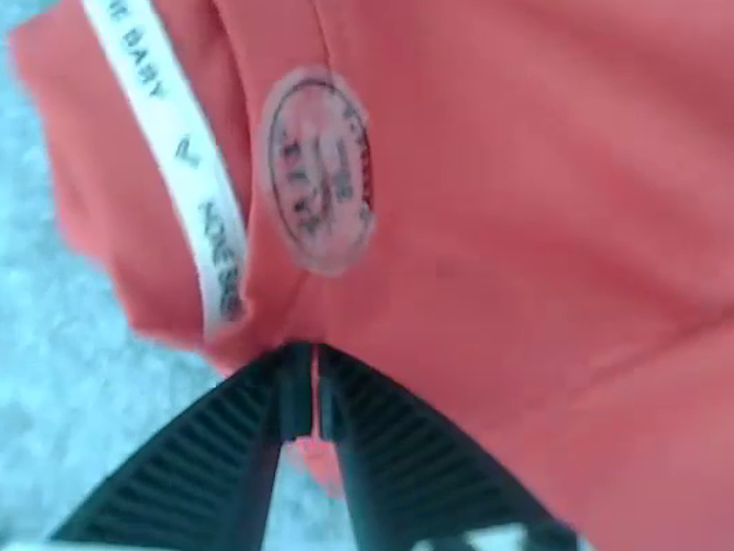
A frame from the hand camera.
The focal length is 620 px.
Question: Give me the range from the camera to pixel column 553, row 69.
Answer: 12.6 cm

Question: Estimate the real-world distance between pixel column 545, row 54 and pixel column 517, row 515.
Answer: 8.8 cm

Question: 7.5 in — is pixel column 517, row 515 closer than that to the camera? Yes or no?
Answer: yes

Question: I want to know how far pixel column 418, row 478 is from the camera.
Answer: 9.3 cm

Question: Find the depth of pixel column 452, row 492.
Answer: 9.0 cm

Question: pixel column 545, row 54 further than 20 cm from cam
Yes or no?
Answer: no

